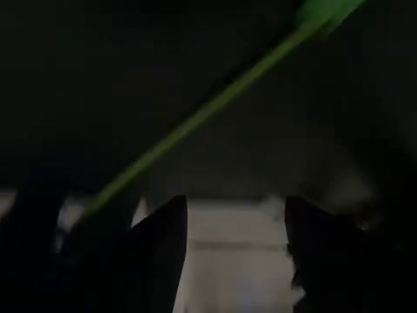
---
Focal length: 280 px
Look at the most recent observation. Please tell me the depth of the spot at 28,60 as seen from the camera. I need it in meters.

0.128 metres.

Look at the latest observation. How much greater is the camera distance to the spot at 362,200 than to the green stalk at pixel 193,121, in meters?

0.060 metres.

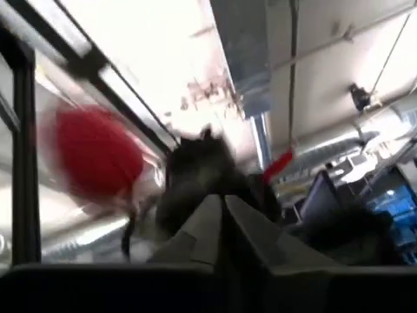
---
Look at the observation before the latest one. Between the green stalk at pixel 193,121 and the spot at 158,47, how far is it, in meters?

0.046 metres.

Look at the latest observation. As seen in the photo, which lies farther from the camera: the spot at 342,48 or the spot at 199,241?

The spot at 342,48.

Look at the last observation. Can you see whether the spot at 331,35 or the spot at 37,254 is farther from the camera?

The spot at 331,35.

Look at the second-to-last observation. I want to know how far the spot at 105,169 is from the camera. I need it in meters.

0.189 metres.

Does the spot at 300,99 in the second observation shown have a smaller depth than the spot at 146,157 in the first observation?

No.

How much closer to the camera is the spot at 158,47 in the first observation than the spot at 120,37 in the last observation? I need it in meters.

2.071 metres.

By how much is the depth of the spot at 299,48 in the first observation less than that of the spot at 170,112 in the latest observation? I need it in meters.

2.940 metres.

